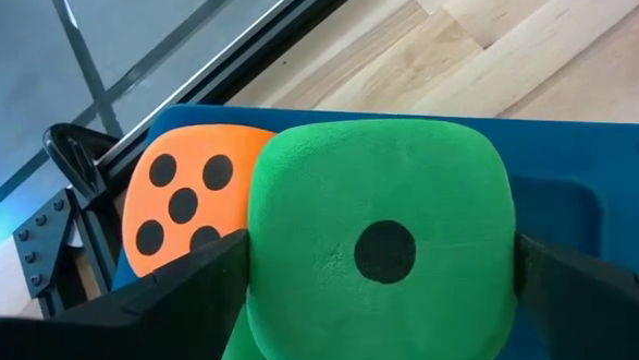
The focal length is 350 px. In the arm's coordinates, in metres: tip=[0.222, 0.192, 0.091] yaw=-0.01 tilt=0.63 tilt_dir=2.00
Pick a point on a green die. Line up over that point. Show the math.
Green die: pixel (378, 265)
Going straight down, the gripper lands at: (380, 241)
Gap right in the picture ≈ 0.002 m
Gap up in the picture ≈ -0.007 m
Picture right, in the arm's axes = (cos(yaw), sin(yaw)) = (cos(-0.01), sin(-0.01)) = (1.000, -0.010)
Picture up, in the arm's axes = (-sin(yaw), cos(yaw)) = (0.010, 1.000)
Move = gap right * picture right + gap up * picture up = 0.002 * (1.000, -0.010) + (-0.007) * (0.010, 1.000) = (0.002, -0.007) m
New position = tip + move = (0.222, 0.192) + (0.002, -0.007) = (0.224, 0.185) m
Distance to move = sqrt(0.002^2 + (-0.007)^2) = 0.007 m
Lined up before the move (within 0.02 m)? 0.007 < 0.02, so yes
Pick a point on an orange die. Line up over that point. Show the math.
Orange die: pixel (187, 199)
Going straight down, the gripper lands at: (380, 241)
Gap right in the picture ≈ -0.095 m
Gap up in the picture ≈ 0.021 m
Picture right, in the arm's axes = (cos(yaw), sin(yaw)) = (cos(-0.01), sin(-0.01)) = (1.000, -0.010)
Picture up, in the arm's axes = (-sin(yaw), cos(yaw)) = (0.010, 1.000)
Move = gap right * picture right + gap up * picture up = -0.095 * (1.000, -0.010) + 0.021 * (0.010, 1.000) = (-0.095, 0.022) m
New position = tip + move = (0.222, 0.192) + (-0.095, 0.022) = (0.127, 0.214) m
Distance to move = sqrt((-0.095)^2 + 0.022^2) = 0.098 m
Lined up before the move (within 0.02 m)? 0.098 >= 0.02, so no
